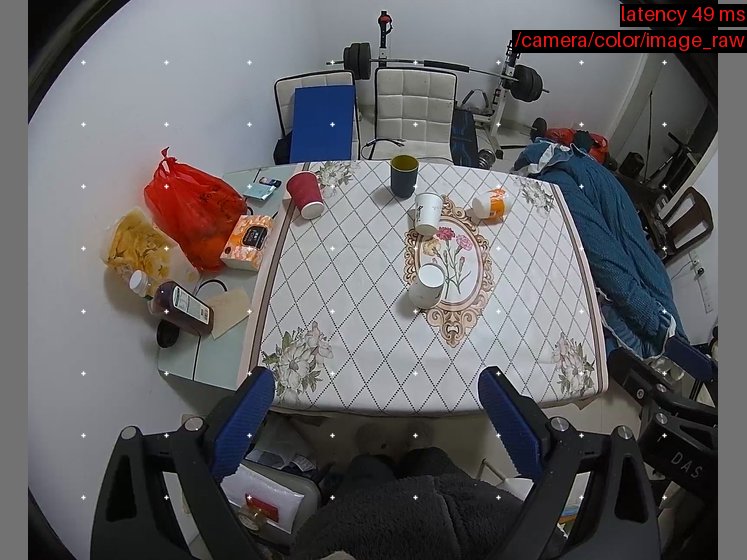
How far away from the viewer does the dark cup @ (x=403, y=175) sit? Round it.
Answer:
61 centimeters
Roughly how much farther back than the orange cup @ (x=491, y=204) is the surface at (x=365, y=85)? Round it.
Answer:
113 centimeters
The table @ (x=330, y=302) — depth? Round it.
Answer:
58 centimeters
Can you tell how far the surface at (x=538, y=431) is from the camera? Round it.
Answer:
7 centimeters
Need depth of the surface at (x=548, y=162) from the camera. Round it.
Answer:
136 centimeters
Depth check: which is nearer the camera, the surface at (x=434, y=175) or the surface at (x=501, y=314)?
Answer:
The surface at (x=501, y=314)
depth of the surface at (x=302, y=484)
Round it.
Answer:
64 centimeters
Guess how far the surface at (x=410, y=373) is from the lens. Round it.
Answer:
51 centimeters
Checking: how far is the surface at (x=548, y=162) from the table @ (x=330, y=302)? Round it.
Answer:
176 centimeters
